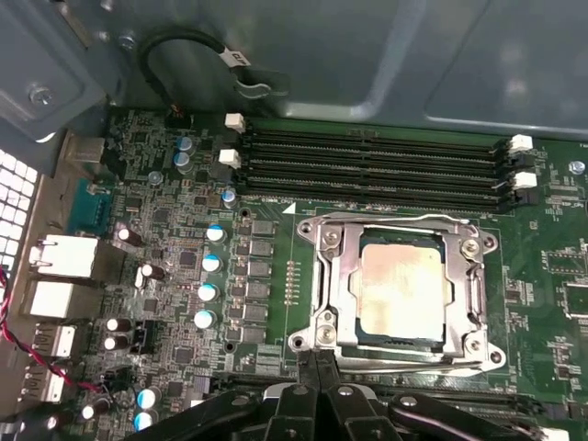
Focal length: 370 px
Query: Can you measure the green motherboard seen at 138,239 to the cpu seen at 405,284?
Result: 13.2 cm
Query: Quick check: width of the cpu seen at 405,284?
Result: 4.4 cm
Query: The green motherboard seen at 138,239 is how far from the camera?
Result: 18.2 cm
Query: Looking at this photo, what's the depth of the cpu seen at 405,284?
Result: 17.2 cm
